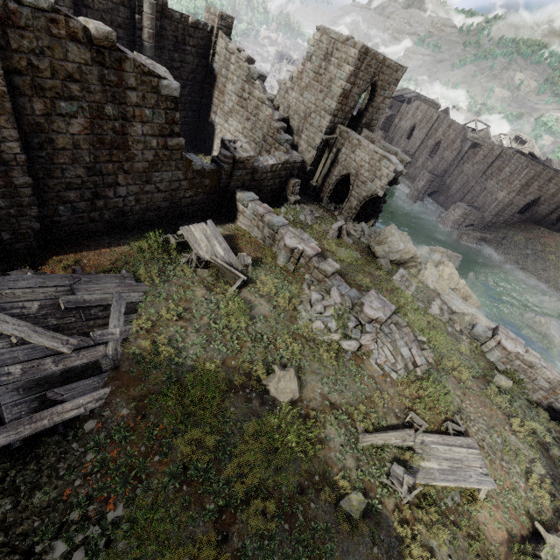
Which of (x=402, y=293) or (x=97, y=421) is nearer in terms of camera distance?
(x=97, y=421)

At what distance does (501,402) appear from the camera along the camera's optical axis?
11086mm

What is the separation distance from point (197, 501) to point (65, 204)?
10.1 meters

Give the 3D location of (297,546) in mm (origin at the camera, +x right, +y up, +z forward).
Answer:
(380, -5639, 5926)

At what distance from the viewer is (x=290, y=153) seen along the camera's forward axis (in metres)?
17.5

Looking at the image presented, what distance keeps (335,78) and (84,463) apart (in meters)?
23.0

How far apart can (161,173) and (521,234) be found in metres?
43.7

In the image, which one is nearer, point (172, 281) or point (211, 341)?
point (211, 341)

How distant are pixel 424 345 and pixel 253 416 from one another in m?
8.42

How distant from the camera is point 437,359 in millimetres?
11914

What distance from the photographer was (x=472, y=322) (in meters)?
16.0

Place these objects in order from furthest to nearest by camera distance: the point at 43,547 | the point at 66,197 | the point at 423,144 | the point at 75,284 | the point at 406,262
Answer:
the point at 423,144
the point at 406,262
the point at 66,197
the point at 75,284
the point at 43,547

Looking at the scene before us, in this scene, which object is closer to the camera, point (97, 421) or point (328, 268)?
point (97, 421)

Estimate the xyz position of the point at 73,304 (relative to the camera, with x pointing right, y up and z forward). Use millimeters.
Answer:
(-5716, -665, 7734)

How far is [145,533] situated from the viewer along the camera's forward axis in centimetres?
542

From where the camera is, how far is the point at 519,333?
74.7 feet

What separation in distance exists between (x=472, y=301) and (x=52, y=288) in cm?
2330

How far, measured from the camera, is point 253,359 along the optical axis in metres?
9.16

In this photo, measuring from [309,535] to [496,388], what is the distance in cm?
979

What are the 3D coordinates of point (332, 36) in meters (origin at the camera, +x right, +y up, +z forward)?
(3.44, 15.86, 18.22)

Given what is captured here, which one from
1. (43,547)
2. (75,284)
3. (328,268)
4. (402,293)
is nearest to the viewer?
(43,547)

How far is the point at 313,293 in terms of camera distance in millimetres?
11734

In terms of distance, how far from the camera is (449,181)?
42.0m
